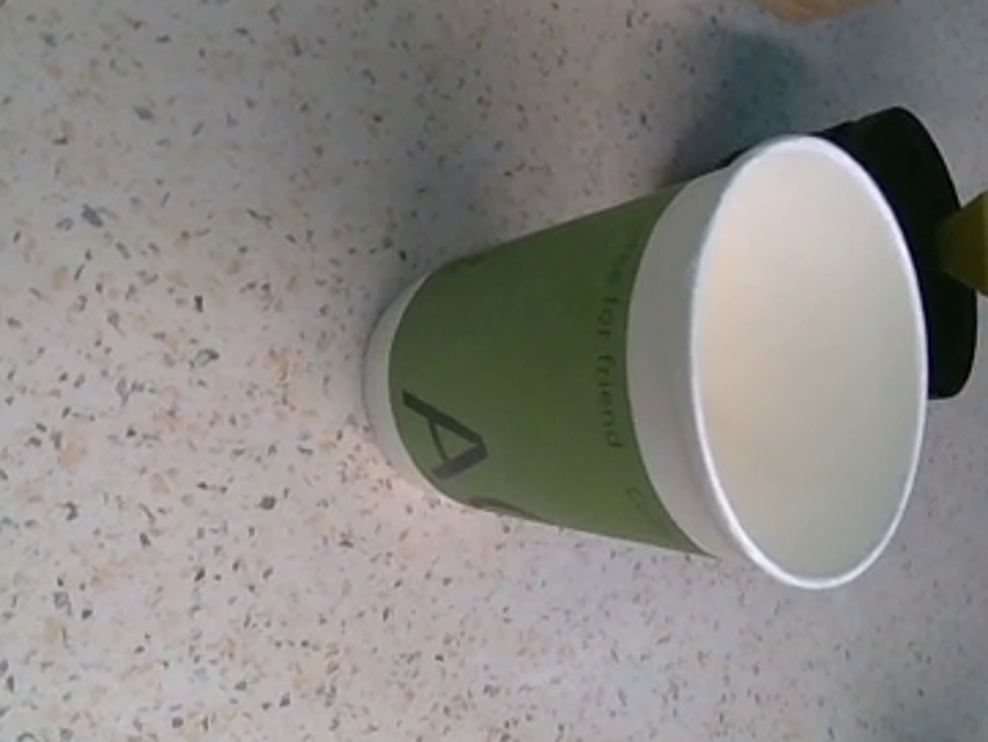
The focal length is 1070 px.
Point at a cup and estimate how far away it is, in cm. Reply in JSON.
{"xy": [688, 371], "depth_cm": 17.6}
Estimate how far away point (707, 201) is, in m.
0.186
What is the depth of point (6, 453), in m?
0.208
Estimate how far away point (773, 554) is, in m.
0.200
